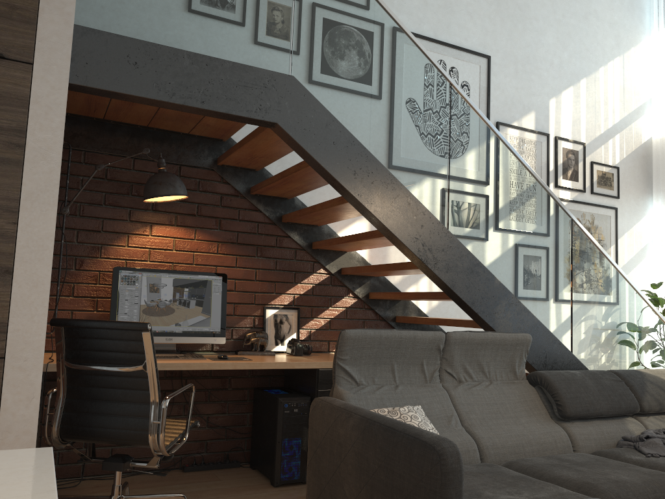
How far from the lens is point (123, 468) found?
264 centimetres

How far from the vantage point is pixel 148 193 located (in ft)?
11.2

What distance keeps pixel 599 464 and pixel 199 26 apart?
9.28 ft

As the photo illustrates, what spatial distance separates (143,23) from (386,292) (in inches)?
105

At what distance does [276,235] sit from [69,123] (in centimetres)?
153

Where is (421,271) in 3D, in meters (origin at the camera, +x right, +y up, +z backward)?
(0.58, -0.14, -3.73)

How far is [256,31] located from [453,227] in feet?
5.14

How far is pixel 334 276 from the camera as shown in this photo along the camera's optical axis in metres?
4.36

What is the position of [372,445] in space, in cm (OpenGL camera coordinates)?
(16, -77, -227)

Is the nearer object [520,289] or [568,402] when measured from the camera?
[568,402]

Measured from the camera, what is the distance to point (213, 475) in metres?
3.65

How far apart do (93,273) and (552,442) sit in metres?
2.84

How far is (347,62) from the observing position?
3.19 m

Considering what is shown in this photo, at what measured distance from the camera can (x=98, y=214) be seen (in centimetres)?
363

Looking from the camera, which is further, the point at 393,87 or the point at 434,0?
the point at 434,0

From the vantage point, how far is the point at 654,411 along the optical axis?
139 inches

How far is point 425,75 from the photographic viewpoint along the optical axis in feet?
11.2

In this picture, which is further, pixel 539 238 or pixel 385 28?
pixel 539 238

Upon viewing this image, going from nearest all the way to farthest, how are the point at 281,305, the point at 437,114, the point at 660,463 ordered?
the point at 660,463, the point at 437,114, the point at 281,305

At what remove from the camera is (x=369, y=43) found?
3263 mm

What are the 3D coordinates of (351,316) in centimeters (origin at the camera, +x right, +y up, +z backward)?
(14, -51, -440)

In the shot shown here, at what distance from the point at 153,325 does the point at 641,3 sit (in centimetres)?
615

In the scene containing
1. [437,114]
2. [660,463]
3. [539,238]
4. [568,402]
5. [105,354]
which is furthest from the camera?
[539,238]
